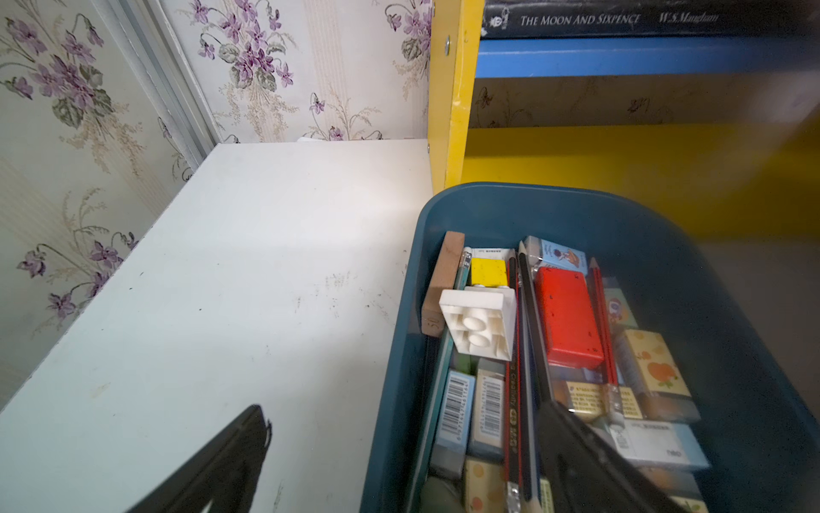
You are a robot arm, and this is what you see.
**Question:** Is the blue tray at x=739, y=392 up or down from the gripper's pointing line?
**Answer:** Down

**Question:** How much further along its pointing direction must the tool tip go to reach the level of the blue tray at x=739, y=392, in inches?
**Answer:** 1.1 in

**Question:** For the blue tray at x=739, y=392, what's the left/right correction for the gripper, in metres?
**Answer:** Right: 0.151 m

